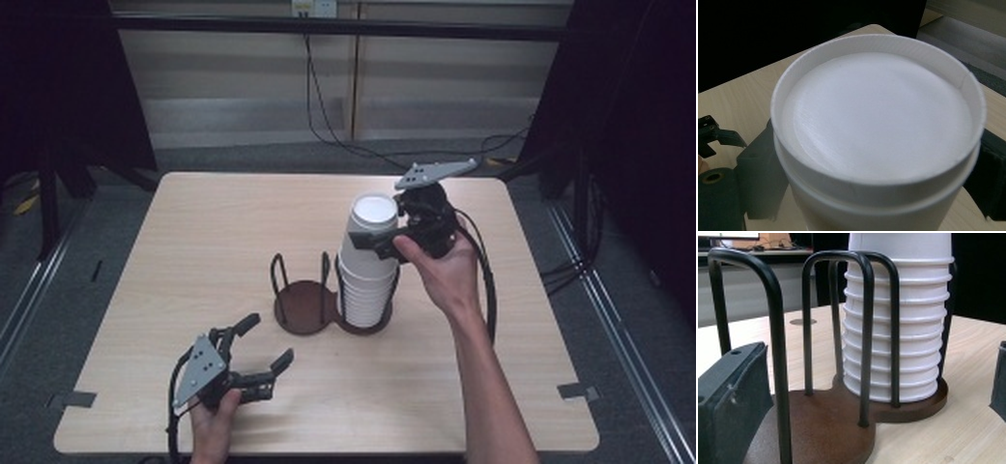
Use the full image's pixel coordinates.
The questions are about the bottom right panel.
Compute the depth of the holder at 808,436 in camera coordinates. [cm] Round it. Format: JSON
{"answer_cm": 20}
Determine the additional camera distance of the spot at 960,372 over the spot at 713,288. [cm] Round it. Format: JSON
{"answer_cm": 16}
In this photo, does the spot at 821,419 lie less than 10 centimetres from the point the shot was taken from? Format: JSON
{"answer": false}
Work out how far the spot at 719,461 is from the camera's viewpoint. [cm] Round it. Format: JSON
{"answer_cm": 6}
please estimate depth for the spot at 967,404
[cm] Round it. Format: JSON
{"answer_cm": 27}
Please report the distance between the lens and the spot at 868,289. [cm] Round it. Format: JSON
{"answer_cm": 18}
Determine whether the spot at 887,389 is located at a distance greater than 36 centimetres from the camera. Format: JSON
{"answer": false}
